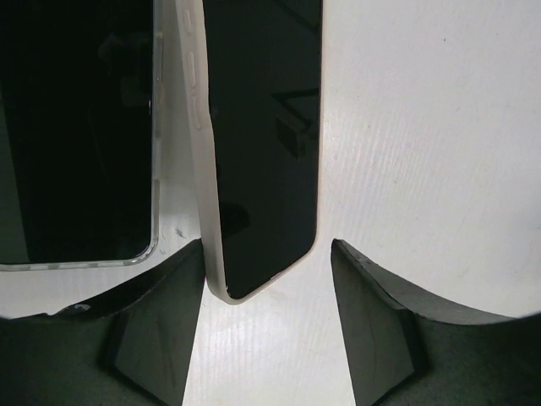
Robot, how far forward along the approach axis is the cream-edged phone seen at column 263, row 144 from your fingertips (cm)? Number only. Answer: 2.8
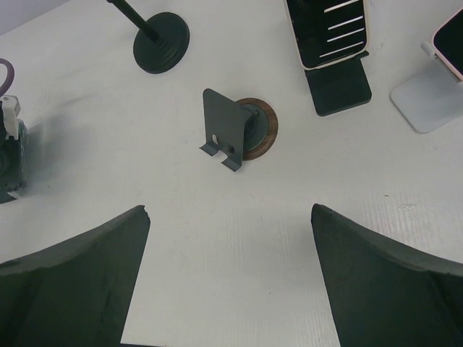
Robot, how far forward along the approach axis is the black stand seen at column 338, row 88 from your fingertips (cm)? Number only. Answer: 24.1
